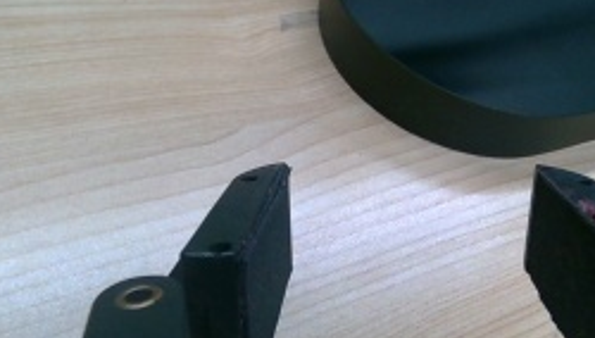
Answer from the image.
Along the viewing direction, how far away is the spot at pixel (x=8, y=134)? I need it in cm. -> 19.4 cm
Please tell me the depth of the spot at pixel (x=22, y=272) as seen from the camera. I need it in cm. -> 16.8 cm
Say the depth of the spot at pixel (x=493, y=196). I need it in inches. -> 8.0 in
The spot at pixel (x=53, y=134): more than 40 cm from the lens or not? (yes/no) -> no
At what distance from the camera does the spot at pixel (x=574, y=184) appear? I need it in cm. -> 8.6 cm
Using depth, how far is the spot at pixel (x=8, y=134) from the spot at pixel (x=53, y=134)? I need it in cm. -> 1.4 cm
